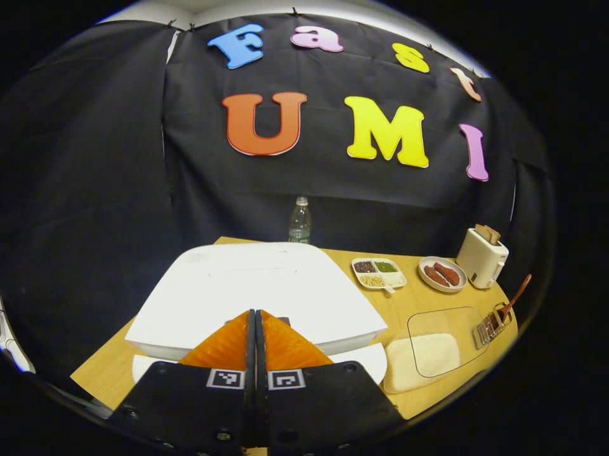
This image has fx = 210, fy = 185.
Question: Which is the more distant of the surface at (106, 136) and the surface at (243, 358)?
Answer: the surface at (106, 136)

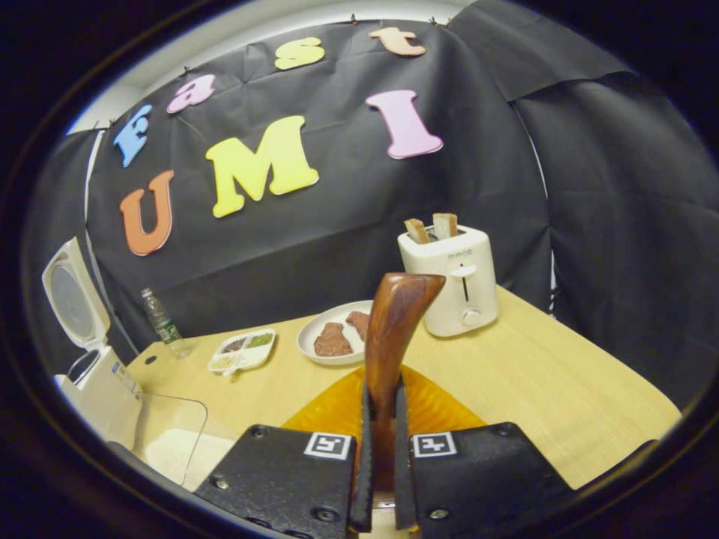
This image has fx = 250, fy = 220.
Question: Which is the more distant of the surface at (304, 340) and the dark brown wooden spoon @ (393, 329)?
Answer: the surface at (304, 340)

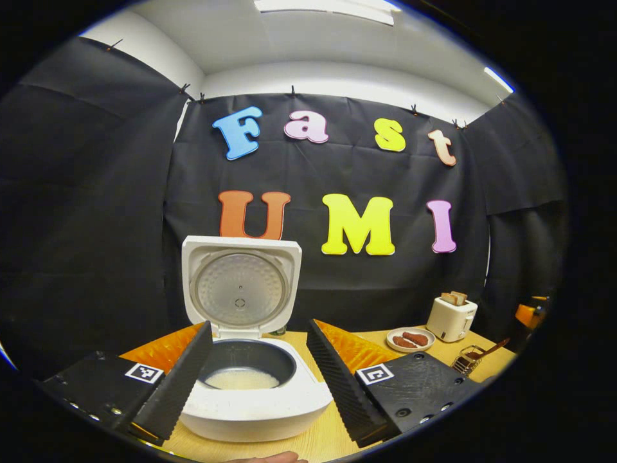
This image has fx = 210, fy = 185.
Question: Which is the more distant of the surface at (202, 281) and the surface at (160, 239)?
Answer: the surface at (160, 239)

